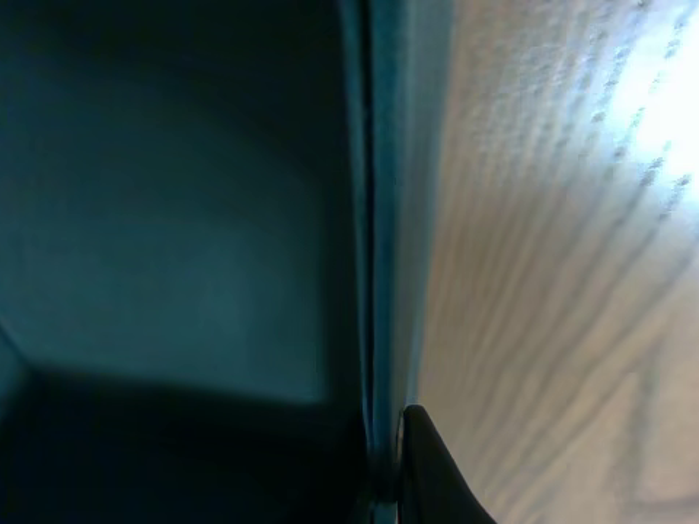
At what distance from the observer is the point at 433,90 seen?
10.9 cm

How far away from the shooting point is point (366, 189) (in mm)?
130

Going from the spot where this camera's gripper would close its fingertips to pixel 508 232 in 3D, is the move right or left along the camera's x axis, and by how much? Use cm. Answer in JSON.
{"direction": "right", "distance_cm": 3.7}

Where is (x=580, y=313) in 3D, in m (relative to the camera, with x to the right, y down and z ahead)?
(0.069, 0.016, 0.137)

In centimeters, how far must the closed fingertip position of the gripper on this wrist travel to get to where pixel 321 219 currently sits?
6.7

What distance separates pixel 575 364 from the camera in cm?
15.0

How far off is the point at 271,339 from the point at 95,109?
94mm

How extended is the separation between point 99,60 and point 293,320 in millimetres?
97

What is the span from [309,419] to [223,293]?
0.235 ft

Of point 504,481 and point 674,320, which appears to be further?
point 504,481

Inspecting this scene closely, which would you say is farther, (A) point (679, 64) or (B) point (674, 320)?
(B) point (674, 320)

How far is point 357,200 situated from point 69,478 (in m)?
0.180

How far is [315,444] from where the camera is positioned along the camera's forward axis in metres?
0.212

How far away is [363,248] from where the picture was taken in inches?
5.67

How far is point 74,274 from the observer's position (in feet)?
0.602

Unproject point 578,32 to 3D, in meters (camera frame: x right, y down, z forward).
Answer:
(0.047, -0.047, 0.094)

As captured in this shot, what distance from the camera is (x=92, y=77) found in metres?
0.132

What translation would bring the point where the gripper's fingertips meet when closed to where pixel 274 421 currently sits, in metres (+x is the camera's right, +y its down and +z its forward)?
(-0.039, 0.037, 0.117)

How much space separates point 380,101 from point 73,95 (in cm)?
8.7

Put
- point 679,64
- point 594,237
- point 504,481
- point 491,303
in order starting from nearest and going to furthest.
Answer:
point 679,64 < point 594,237 < point 491,303 < point 504,481

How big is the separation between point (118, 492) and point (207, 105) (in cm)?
16.7

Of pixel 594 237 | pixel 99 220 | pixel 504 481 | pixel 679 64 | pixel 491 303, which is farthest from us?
pixel 504 481

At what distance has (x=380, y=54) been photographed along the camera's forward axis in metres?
0.108

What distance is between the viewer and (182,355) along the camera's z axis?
7.88 inches

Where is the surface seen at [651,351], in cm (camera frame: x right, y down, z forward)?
(9.4, 2.8, 13.9)

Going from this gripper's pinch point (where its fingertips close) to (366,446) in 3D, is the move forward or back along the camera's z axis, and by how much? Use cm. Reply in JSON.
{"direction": "back", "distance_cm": 2.0}

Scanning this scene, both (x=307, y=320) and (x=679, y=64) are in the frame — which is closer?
(x=679, y=64)
